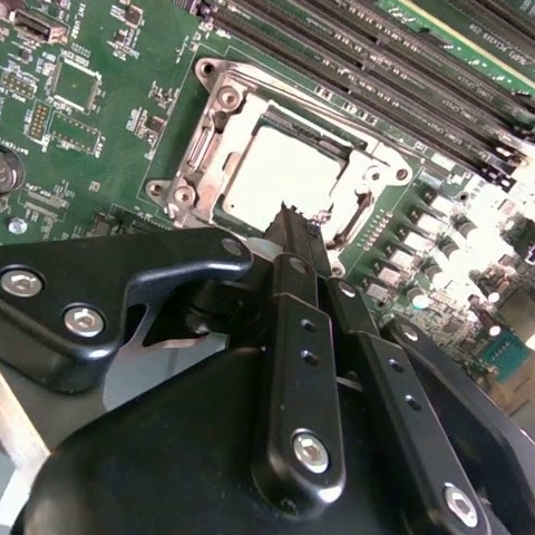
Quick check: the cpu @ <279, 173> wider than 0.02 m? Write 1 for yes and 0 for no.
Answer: 1
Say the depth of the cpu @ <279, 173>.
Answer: I'd estimate 18.7 cm.
